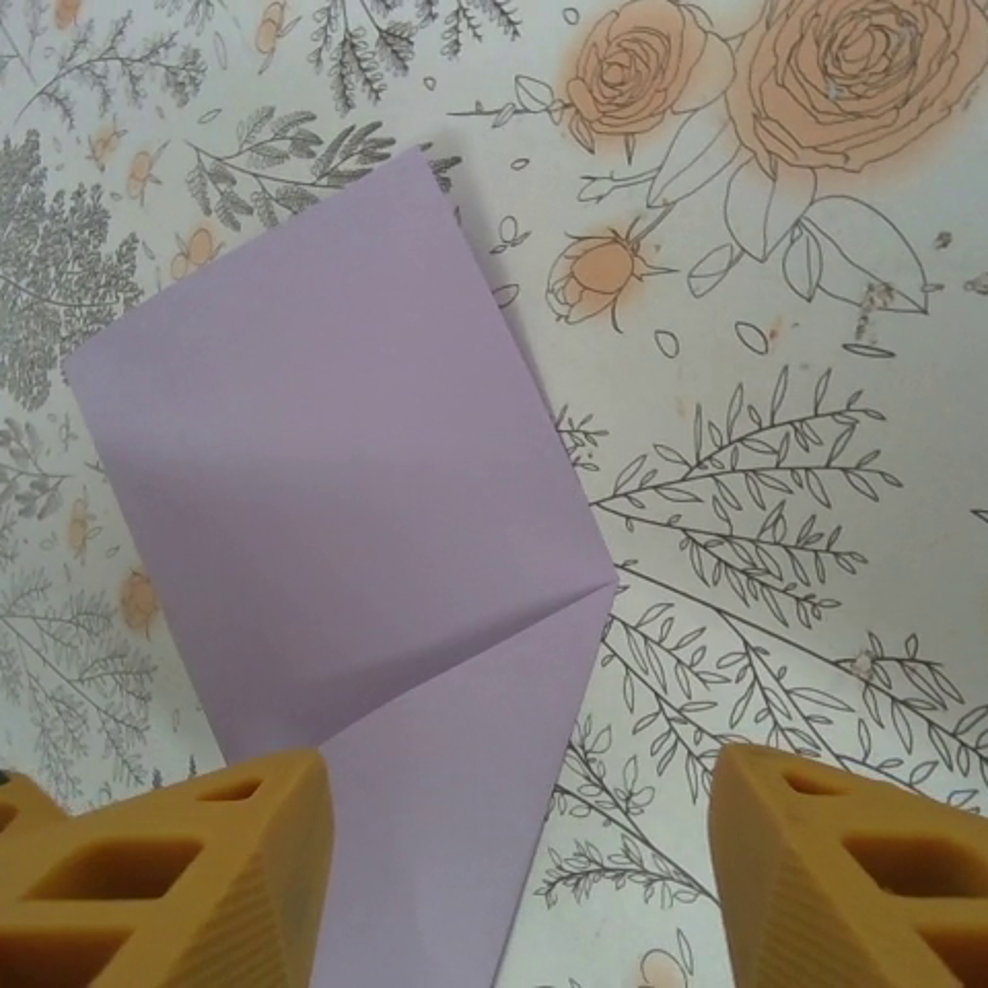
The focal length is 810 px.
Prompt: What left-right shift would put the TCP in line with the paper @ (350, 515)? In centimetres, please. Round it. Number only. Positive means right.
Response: -4

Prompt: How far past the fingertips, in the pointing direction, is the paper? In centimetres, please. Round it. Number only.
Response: 9

